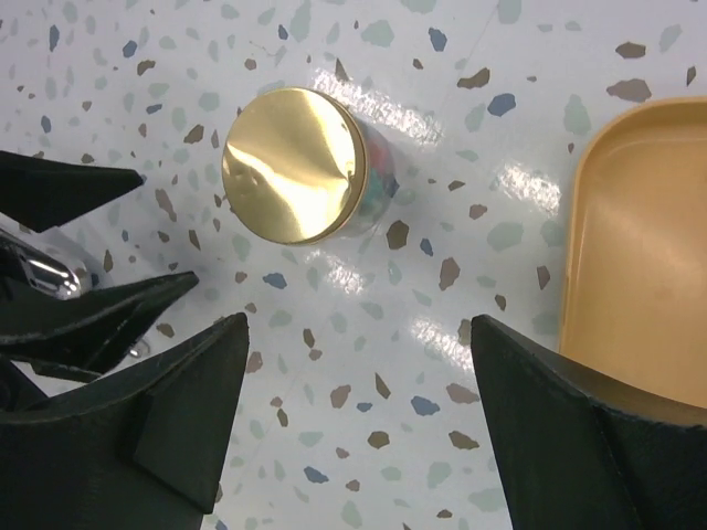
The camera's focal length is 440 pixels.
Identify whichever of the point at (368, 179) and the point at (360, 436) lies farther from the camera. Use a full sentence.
Seen from the camera, of the point at (368, 179) and the point at (360, 436) the further one is the point at (360, 436).

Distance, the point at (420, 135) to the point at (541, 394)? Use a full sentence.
From the point at (420, 135) to the point at (541, 394) it is 211 mm.

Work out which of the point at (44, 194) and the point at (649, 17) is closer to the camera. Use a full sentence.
Of the point at (44, 194) and the point at (649, 17), the one in front from the camera's view is the point at (649, 17).

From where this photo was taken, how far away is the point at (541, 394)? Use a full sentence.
Relative to the camera, the point at (541, 394) sits at a depth of 90 mm.

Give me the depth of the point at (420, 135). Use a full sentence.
From the lens, the point at (420, 135) is about 270 mm away.

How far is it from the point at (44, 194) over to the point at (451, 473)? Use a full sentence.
Measured in 3D, the distance from the point at (44, 194) to the point at (451, 473) is 311 mm.

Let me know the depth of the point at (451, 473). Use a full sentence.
The camera is separated from the point at (451, 473) by 282 mm.

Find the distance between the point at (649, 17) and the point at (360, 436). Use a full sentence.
The point at (360, 436) lies at a distance from the point at (649, 17) of about 300 mm.

